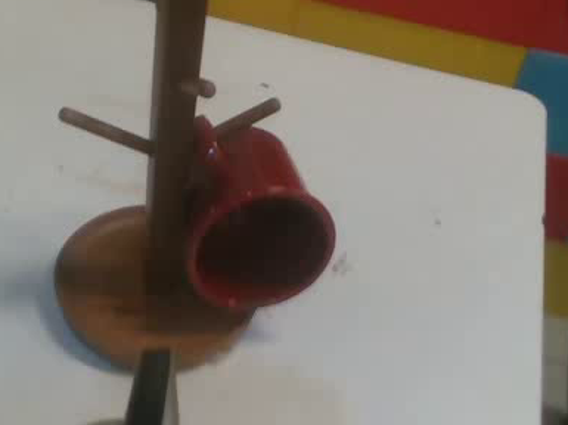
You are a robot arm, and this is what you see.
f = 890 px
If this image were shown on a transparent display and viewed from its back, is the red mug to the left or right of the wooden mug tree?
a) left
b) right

a) left

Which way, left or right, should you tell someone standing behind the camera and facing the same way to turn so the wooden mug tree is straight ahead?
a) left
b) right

a) left

